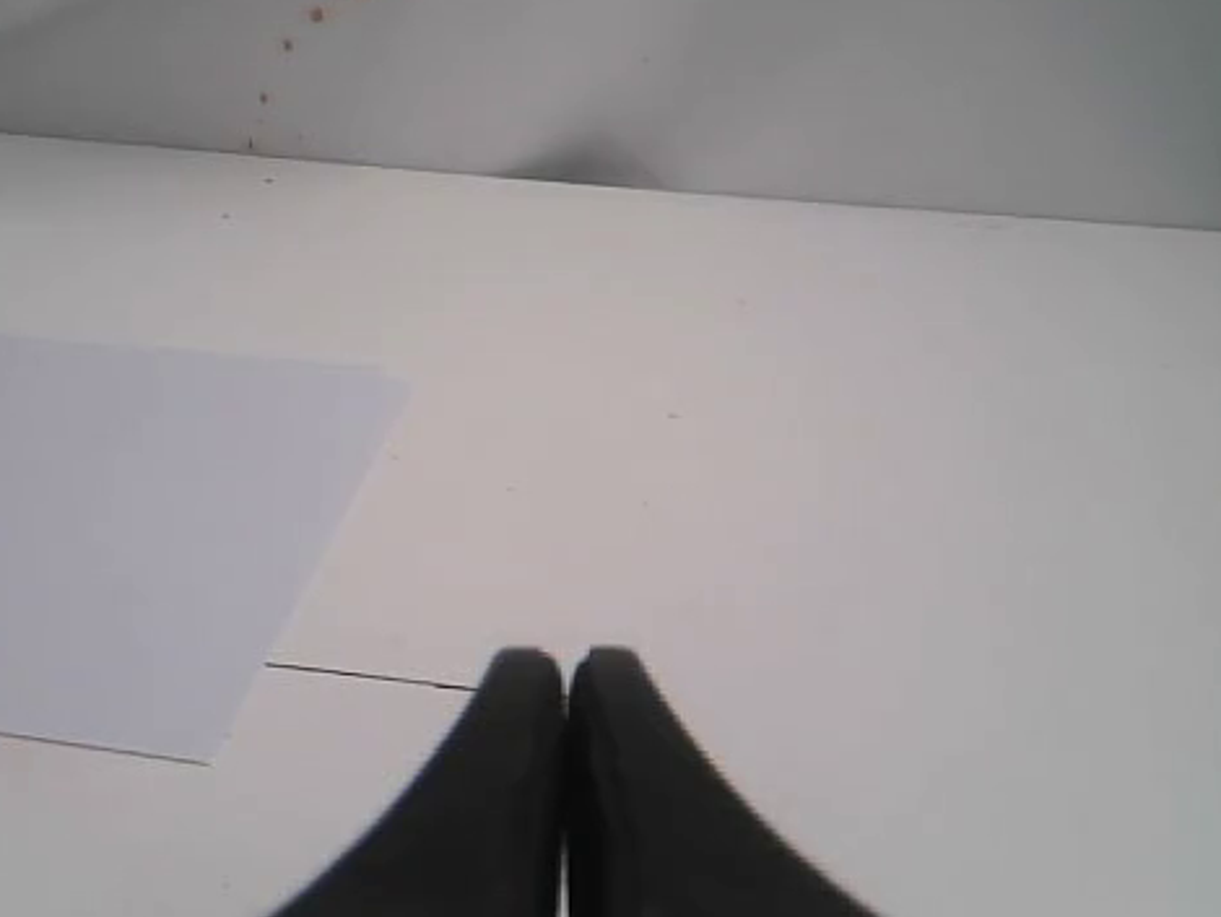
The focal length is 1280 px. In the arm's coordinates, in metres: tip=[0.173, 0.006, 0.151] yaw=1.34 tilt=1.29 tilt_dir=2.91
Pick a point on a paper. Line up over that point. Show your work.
Paper: at (6, 515)
Spot straight below the gripper: below the image
Gap right in the image ≈ -0.176 m
Gap up in the image ≈ 0.262 m
Image right, in the arm's axes = (cos(yaw), sin(yaw)) = (cos(1.34), sin(1.34)) = (0.229, 0.973)
Image up, in the arm's axes = (-sin(yaw), cos(yaw)) = (-0.973, 0.229)
Move = gap right × image right + gap up × image up = -0.176 × (0.229, 0.973) + 0.262 × (-0.973, 0.229) = (-0.295, -0.111) m
New position = tip + move = (0.173, 0.006) + (-0.295, -0.111) = (-0.122, -0.105) m
Length of the move = √((-0.295)² + (-0.111)²) = 0.315 m
Lined up before the move (within 0.02 m)? 0.315 ≥ 0.02, so no
